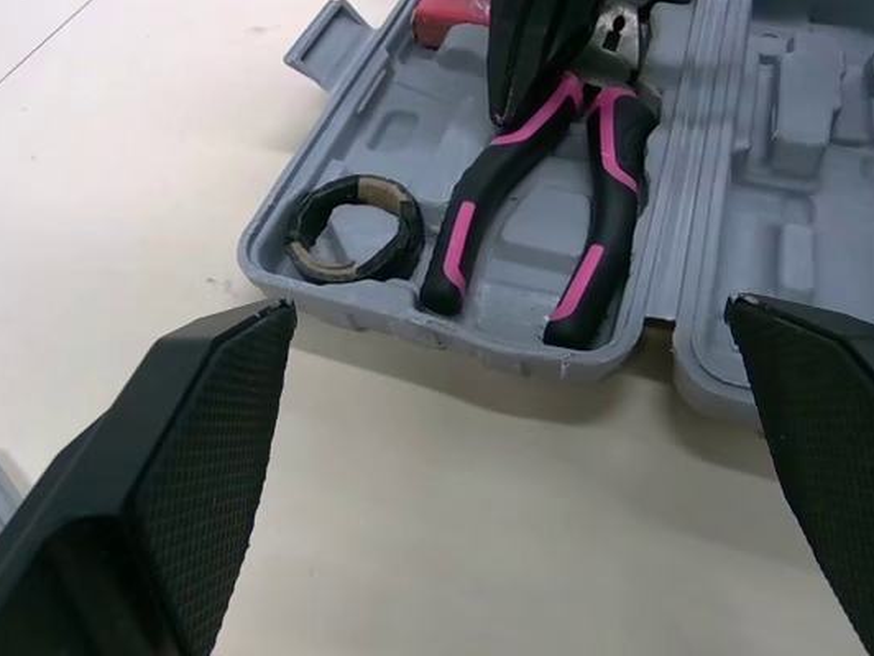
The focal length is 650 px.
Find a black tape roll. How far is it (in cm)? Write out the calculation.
Position in the image: (372, 191)
Edges: (287, 232), (421, 224)
Size in pixels = √((421 − 287)² + (232 − 224)²) = 134 px
Physical size ≈ 4.4 cm
Distance = focal length × physical size / size in pixels = 650 × 4.4 / 134 = 21.3 cm
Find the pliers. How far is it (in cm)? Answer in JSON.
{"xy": [623, 117], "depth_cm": 21.7}
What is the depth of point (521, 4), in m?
0.207
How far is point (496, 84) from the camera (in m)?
0.210
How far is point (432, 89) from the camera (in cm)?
25.9
